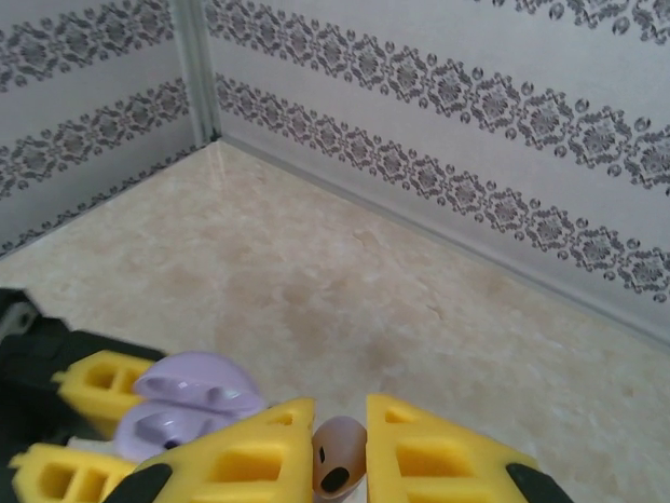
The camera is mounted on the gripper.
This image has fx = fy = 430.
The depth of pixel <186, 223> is 63.3 cm.
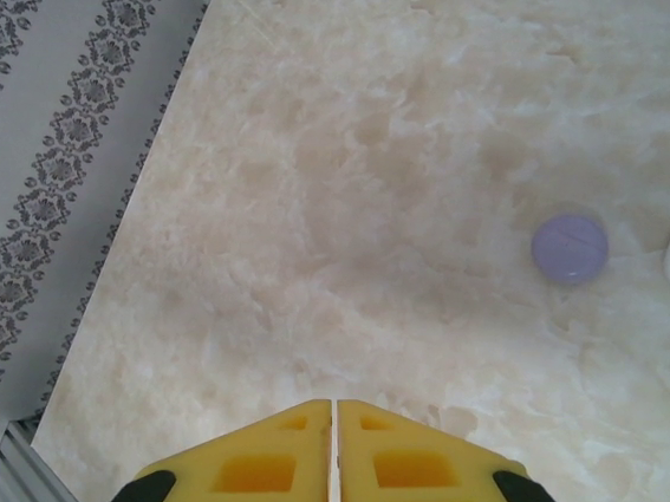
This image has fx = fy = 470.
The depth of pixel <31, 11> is 56.0 cm.
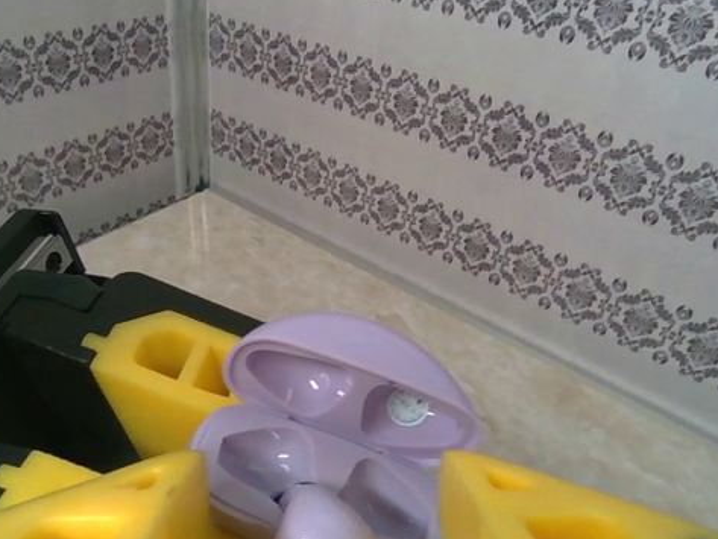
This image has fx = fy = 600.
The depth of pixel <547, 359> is 65.3 cm.
